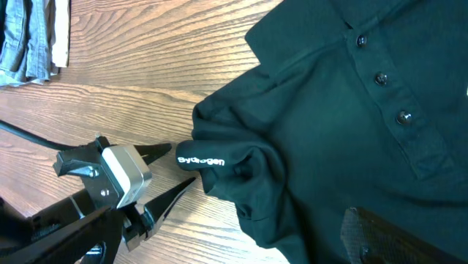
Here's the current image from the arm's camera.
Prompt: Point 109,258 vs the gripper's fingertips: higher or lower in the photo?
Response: Lower.

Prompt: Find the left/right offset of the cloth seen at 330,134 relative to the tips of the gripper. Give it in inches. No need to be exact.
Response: Right: 4 in.

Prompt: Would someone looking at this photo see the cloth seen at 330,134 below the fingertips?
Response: No.

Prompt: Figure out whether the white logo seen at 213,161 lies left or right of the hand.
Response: Left.

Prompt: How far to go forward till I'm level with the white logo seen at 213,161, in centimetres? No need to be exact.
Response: Roughly 14 cm.

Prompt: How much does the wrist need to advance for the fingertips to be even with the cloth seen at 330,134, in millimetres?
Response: Roughly 142 mm.

